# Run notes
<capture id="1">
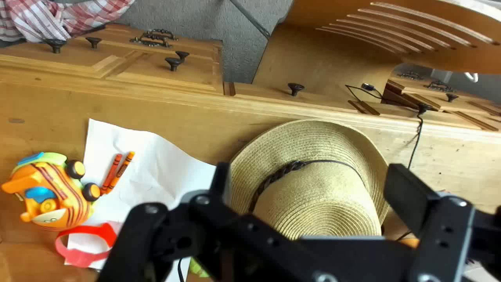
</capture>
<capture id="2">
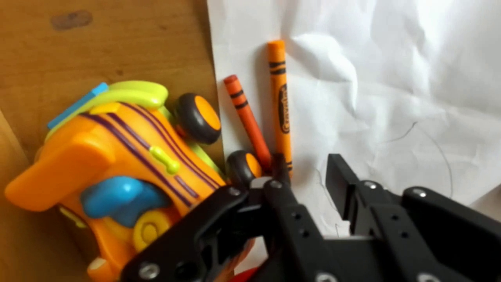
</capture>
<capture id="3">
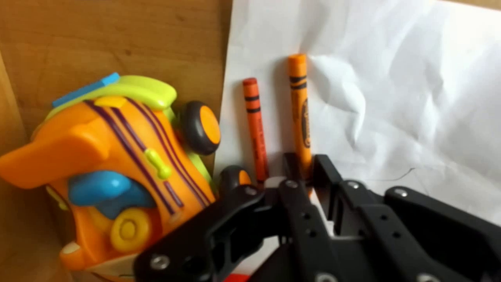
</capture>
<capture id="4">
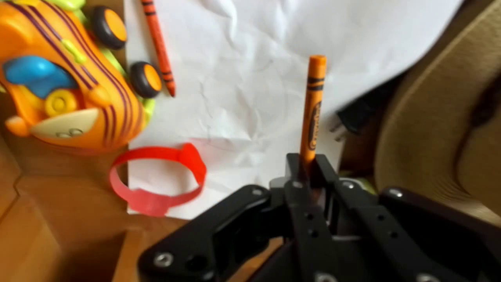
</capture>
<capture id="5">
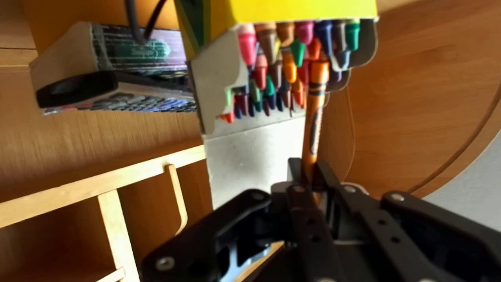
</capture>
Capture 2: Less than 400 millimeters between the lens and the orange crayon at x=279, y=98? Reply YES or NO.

YES

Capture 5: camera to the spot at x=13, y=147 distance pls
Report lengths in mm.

Depth: 327 millimeters.

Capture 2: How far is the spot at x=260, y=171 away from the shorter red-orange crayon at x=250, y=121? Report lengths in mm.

31 millimeters

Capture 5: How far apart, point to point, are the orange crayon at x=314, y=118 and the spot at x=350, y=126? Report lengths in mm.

438 millimeters

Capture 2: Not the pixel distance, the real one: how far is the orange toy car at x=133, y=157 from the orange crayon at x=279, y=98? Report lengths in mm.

Around 78 millimeters.

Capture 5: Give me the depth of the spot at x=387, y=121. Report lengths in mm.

504 millimeters, roughly.

